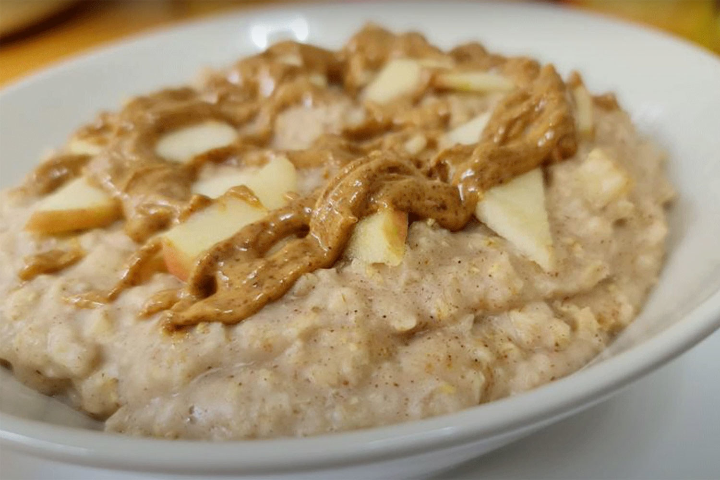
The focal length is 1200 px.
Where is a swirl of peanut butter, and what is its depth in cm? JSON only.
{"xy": [343, 159], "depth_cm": 26.0}
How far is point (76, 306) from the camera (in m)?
0.23
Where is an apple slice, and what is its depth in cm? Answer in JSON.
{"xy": [206, 232], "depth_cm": 24.1}
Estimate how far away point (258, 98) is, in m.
0.30
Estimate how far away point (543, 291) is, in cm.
23.5
